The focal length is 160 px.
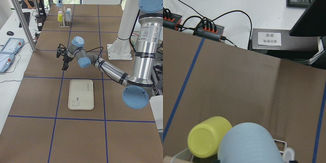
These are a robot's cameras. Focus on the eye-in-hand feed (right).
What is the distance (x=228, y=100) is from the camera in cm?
44.8

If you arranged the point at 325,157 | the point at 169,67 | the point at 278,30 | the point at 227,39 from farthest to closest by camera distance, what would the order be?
the point at 227,39, the point at 278,30, the point at 169,67, the point at 325,157

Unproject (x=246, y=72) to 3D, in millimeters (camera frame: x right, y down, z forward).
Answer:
(7, -26, 472)

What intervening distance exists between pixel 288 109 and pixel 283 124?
4.5 centimetres

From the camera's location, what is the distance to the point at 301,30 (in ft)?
1.46

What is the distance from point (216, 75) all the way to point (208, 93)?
58 mm

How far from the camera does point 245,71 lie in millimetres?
473

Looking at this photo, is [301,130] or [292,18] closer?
[301,130]

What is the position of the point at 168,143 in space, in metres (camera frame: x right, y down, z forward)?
(-0.200, 0.162, 0.410)

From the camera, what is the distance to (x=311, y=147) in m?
0.43

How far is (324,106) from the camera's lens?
0.46 meters

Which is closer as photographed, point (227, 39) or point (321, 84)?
point (321, 84)

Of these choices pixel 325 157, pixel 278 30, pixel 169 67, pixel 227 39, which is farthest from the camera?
pixel 227 39

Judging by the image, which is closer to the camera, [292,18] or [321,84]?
[321,84]

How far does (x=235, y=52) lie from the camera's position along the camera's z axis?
486 mm

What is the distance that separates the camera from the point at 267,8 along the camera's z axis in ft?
2.16

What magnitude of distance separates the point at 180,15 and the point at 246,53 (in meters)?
0.35

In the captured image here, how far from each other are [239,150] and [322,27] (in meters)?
0.42

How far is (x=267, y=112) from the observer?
1.461ft

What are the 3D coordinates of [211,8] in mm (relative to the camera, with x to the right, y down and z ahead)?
(-135, -302, 644)

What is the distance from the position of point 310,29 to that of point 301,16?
6.1cm

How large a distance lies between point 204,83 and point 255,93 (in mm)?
149

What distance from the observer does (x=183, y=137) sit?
0.42 metres
